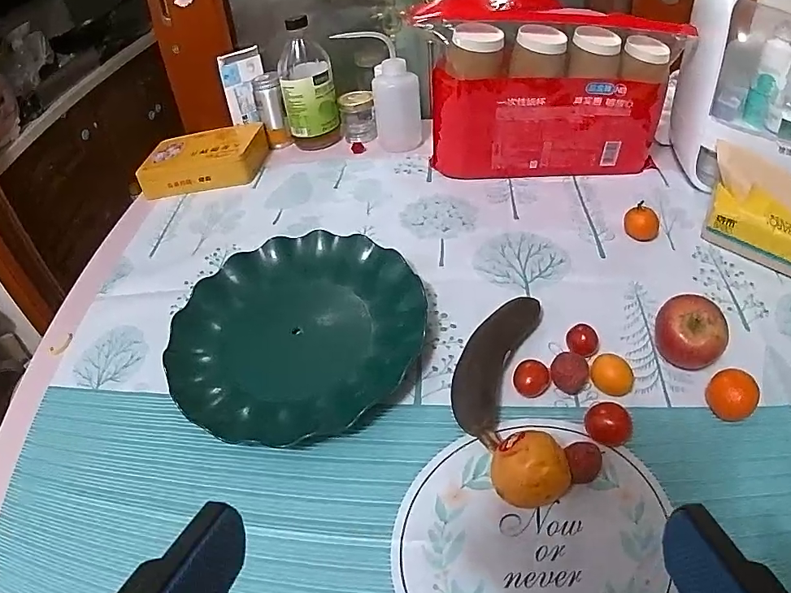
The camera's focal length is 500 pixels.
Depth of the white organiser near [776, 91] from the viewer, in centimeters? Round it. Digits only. 48
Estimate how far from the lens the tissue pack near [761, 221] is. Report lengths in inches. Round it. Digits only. 18
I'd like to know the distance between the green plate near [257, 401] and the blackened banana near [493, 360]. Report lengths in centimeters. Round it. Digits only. 20
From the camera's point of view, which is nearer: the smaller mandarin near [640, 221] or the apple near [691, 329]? apple
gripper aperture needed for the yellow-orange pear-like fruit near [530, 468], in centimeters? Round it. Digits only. 5
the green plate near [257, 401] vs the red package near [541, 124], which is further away red package
